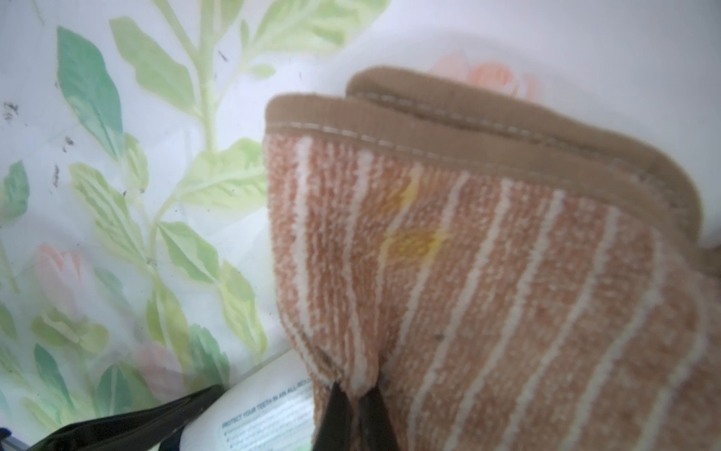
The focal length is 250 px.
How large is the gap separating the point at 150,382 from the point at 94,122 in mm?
136

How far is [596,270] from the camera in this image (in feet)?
0.24

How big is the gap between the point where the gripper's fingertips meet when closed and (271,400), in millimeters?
48

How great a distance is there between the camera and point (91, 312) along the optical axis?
14.9cm

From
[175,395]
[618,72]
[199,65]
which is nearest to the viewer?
[618,72]

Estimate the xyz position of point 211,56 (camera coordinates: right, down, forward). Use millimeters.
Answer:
(-57, -65, 101)

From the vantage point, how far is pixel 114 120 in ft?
0.38

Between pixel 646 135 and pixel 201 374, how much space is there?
21.4 centimetres

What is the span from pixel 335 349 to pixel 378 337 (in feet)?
0.05

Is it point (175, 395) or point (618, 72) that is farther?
point (175, 395)

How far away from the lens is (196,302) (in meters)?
0.13

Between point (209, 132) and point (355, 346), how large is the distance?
100 mm

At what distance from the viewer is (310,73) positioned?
0.10 meters

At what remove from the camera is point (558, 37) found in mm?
78

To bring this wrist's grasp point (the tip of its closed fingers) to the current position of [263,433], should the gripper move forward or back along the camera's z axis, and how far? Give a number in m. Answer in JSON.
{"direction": "forward", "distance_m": 0.022}

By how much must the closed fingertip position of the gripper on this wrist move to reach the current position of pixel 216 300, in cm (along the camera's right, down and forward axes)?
(-7.1, -1.8, 3.2)

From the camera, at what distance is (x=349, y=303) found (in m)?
0.08

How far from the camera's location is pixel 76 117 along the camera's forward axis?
0.392 feet

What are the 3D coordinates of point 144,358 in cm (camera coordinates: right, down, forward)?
(-12.4, 7.0, 14.8)

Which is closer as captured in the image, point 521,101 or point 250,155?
point 521,101

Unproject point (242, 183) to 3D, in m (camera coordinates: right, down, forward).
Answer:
(-0.049, -0.019, 0.110)

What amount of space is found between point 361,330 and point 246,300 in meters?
0.07

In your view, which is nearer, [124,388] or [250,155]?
[250,155]

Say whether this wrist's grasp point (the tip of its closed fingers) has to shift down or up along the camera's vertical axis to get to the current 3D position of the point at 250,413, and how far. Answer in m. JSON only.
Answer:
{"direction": "down", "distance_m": 0.027}

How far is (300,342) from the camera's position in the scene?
81 mm

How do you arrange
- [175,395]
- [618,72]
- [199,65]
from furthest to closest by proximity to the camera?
[175,395] > [199,65] > [618,72]

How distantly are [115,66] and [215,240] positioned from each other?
81 millimetres
